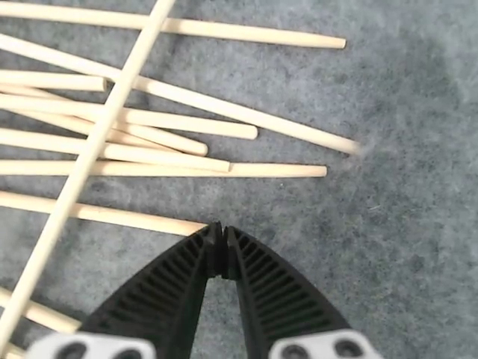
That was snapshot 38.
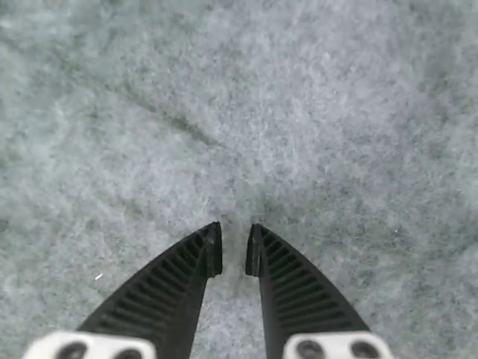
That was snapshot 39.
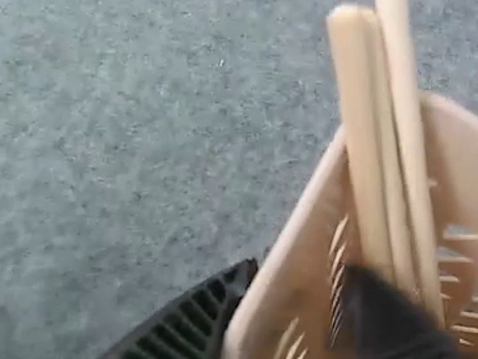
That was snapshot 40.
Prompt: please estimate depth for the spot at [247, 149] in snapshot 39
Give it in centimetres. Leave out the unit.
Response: 12.9

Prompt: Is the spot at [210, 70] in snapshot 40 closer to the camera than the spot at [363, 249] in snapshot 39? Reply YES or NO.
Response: NO

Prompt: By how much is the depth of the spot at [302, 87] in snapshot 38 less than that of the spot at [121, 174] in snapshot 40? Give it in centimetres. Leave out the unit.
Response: 14.8

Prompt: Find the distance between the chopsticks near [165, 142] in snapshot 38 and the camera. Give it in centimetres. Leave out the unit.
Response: 13.4

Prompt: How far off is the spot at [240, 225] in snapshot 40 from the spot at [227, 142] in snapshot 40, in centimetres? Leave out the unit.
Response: 4.4

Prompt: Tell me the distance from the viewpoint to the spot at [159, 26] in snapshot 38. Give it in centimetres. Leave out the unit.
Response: 13.0

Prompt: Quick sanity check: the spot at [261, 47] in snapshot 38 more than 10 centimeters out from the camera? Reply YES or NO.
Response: YES

